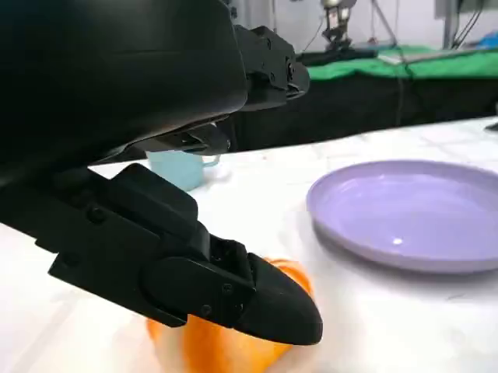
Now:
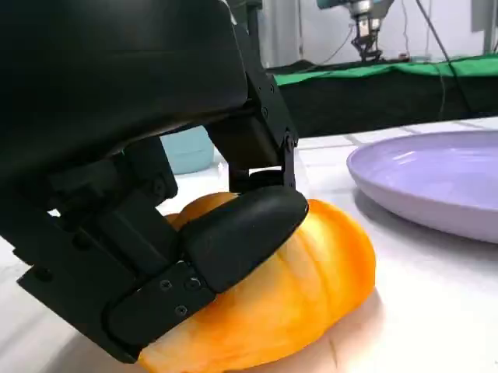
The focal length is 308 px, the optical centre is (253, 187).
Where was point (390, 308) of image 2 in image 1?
[321, 313]
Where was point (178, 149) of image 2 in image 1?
[173, 175]
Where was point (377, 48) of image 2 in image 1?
[346, 37]
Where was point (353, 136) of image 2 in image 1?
[319, 146]
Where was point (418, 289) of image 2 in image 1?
[339, 300]
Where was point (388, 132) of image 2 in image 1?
[348, 142]
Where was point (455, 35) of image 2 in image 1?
[421, 18]
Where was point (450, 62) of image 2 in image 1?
[407, 64]
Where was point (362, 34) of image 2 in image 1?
[331, 26]
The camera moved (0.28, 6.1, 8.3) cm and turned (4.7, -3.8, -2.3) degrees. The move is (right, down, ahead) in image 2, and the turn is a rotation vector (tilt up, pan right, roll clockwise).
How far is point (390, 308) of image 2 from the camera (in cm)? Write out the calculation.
Match in image 1: (321, 313)
Lens distortion: small
Corrected for the turn = (321, 313) rotated by (-4.7, 3.8, 2.3) degrees = (340, 349)
Shift in x = 340 − 390 = -50 px
Pixels from centre = 340 − 253 = 87 px
Depth = (focal length × move right − pixels from centre × move ahead) / shift = (308 × 0.28 − 87 × 8.3) / (-50) = (86.24 − 722.1) / (-50) = -635.86 / (-50) = 12.7 cm
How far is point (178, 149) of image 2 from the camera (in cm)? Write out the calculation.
Match in image 1: (173, 175)
Lens distortion: small
Corrected for the turn = (173, 175) rotated by (-4.7, 3.8, 2.3) degrees = (195, 198)
Shift in y = 198 − 149 = 49 px
Pixels from centre = 198 − 187 = 11 px
Depth = (focal length × move down − pixels from centre × move ahead) / shift = (308 × 6.1 − 11 × 8.3) / 49 = (1878.8 − 91.3) / 49 = 1787.5 / 49 = 36.5 cm
